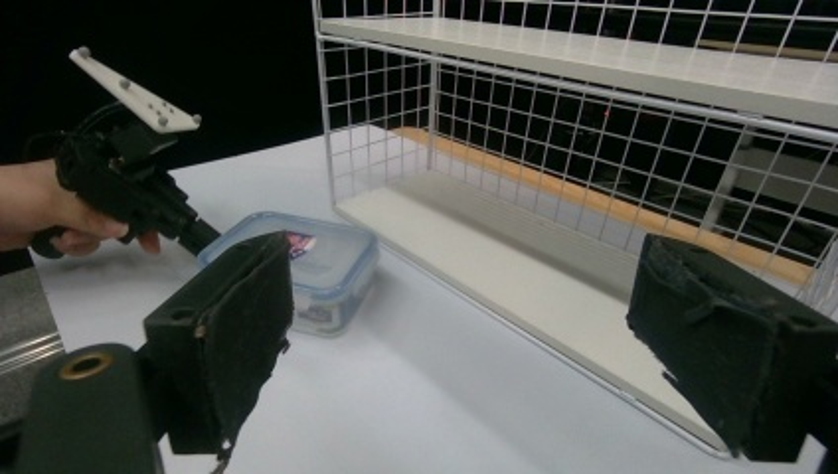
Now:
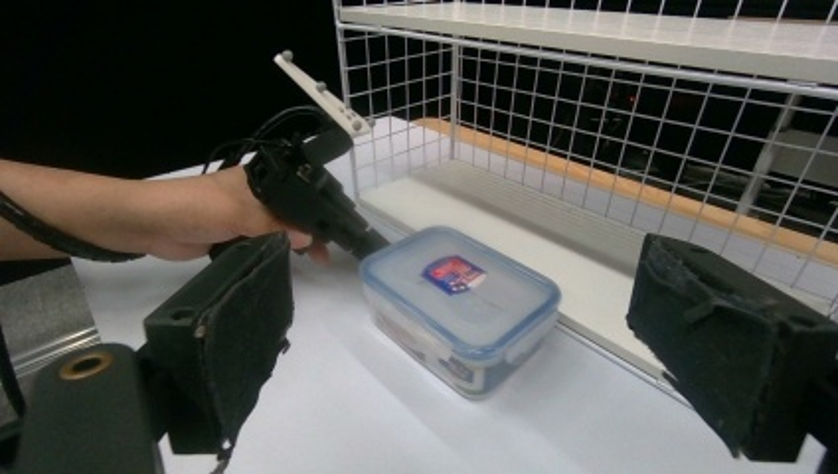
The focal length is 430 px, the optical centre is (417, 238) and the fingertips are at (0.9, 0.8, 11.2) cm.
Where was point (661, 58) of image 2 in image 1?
[627, 84]
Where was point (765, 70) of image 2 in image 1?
[720, 100]
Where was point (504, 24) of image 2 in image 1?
[481, 44]
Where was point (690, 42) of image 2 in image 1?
[654, 70]
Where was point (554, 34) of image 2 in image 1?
[527, 56]
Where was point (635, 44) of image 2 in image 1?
[603, 70]
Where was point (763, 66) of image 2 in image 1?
[719, 96]
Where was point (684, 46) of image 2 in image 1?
[649, 74]
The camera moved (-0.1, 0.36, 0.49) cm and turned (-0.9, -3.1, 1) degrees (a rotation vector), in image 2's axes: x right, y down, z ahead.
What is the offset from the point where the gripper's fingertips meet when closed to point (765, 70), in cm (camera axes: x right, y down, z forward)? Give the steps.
In image 1: (720, 100)
Lens distortion: small, but the shift is too small to rely on once the turn is undone
Estimated depth ≈ 19.5 cm
Right of the camera ≈ 16.0 cm
Down from the camera ≈ -7.7 cm
Offset = (right, down, depth) − fingertips = (16.0, -7.7, 19.5) − (0.9, 0.8, 11.2) = (15.1, -8.5, 8.3) cm
Between the fingers? no
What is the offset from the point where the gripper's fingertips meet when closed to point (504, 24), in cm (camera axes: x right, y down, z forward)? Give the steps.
In image 1: (481, 44)
Lens distortion: small
Without the rotation = (481, 44) rotated by (0.9, 3.1, -1) degrees = (502, 33)
Shift in y = 33 − 24 = 9 px, too small to triangulate
Estimated depth ≈ 28.9 cm
Right of the camera = (x − centre x) × depth / focal length = (504 − 417) × 28.9 / 430 = 5.8 cm
Down from the camera = (y − centre y) × depth / focal length = (24 − 238) × 28.9 / 430 = -14.4 cm
Offset = (right, down, depth) − fingertips = (5.8, -14.4, 28.9) − (0.9, 0.8, 11.2) = (4.9, -15.2, 17.7) cm
Between the fingers? no
